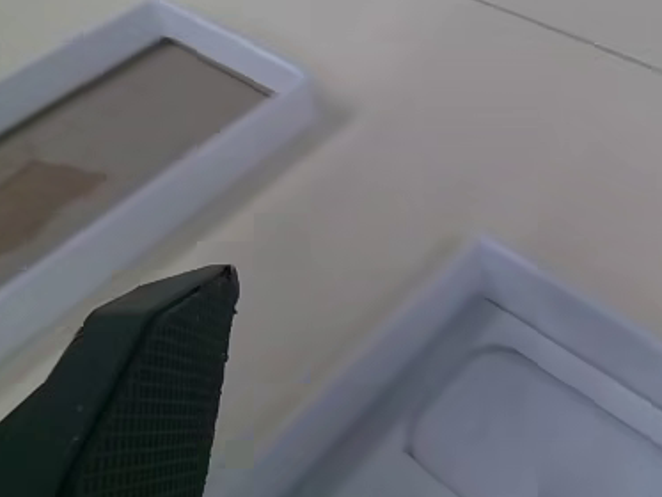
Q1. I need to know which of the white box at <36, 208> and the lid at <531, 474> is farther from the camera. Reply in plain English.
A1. The white box, by depth.

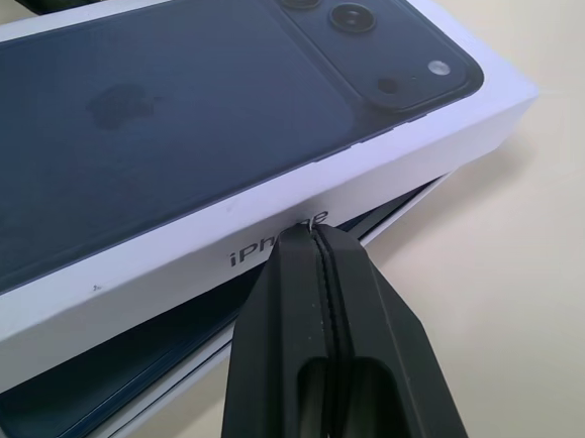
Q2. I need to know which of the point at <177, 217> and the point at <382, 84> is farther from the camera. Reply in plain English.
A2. The point at <382, 84>, by depth.

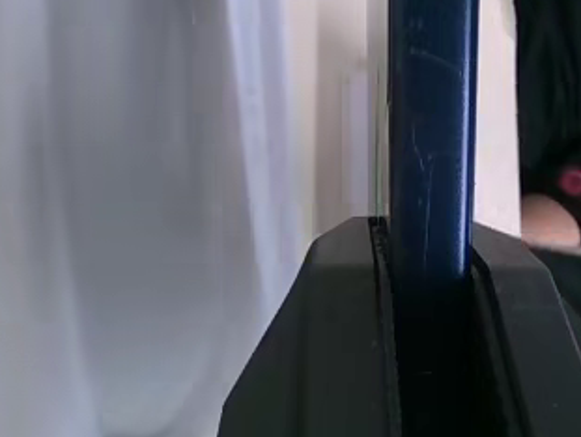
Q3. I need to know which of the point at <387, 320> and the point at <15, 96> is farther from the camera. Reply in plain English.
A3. The point at <15, 96>, by depth.

